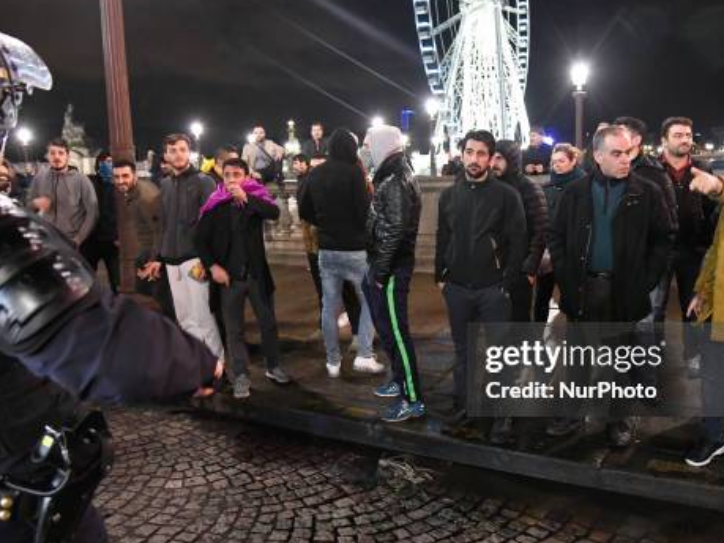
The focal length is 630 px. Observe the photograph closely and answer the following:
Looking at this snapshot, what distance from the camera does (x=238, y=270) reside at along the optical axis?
16.1ft

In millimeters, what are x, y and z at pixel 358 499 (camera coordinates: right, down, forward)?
(-16, 1273, 3553)

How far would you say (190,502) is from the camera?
3.56 meters

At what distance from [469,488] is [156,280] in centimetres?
345

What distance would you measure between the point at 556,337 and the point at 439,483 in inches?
80.8

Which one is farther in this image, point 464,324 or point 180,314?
point 180,314

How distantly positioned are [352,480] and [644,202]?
2428 millimetres

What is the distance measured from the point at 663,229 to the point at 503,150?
1.45 metres

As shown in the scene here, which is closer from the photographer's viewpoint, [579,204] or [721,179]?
[721,179]

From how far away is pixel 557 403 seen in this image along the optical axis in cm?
423

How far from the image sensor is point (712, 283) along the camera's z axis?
12.1 feet

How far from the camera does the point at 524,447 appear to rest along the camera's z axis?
384 centimetres

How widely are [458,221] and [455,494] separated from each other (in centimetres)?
169

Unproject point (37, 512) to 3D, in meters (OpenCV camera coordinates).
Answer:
(-0.70, 0.52, 1.40)

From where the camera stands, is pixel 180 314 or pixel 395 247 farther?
pixel 180 314

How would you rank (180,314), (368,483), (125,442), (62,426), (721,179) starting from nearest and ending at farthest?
(62,426), (721,179), (368,483), (125,442), (180,314)

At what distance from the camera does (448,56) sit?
28.9 m

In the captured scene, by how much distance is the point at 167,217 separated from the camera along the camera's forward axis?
17.0ft

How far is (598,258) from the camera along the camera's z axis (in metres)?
3.88

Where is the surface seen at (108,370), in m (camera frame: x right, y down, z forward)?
(-0.47, 0.18, 1.19)

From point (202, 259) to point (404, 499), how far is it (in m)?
2.44

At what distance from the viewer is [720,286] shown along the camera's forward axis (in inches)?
135

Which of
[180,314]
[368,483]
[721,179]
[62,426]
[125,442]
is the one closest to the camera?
[62,426]
